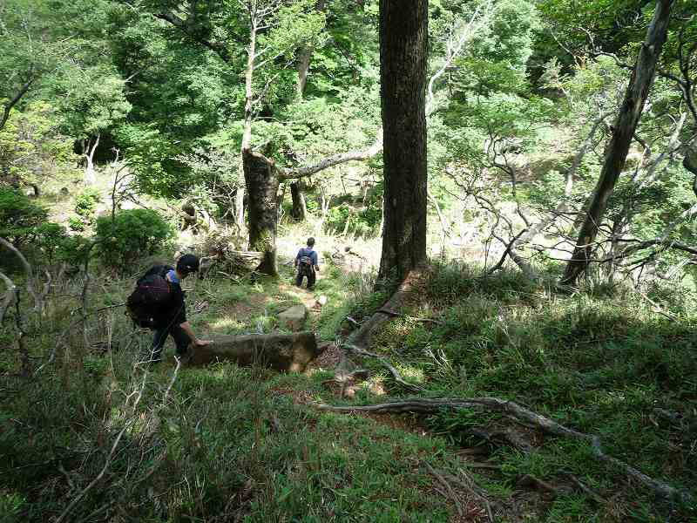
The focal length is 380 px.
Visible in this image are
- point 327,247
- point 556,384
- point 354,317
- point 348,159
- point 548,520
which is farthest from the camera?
point 327,247

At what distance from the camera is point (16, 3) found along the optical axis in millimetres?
19328

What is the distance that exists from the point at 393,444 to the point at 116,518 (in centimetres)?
180

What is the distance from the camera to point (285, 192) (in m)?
20.8

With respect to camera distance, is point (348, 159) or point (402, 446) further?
point (348, 159)

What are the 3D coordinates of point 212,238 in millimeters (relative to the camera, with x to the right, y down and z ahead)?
(-3962, -671, 11039)

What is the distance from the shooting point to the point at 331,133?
51.2 feet

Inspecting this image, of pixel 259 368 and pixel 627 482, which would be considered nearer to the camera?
pixel 627 482

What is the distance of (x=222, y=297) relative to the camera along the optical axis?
8.15 m

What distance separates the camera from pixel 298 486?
2053 millimetres

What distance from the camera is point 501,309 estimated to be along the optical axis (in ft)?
15.0

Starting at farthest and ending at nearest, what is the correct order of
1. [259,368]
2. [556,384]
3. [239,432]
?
[259,368], [556,384], [239,432]

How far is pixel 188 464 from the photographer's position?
6.64ft

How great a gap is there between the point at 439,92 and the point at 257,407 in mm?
19115

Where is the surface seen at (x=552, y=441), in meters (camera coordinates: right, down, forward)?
(1.50, 1.32, 2.79)

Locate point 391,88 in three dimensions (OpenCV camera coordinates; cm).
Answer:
(58, -234, 513)

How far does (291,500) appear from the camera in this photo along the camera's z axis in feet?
6.51

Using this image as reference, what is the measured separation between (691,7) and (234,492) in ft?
26.9

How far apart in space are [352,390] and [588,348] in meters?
2.41

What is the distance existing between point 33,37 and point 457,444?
87.2 ft

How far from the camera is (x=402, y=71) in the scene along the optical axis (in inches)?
196

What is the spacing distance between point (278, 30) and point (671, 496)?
48.4 feet

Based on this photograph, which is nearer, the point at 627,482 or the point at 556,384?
the point at 627,482
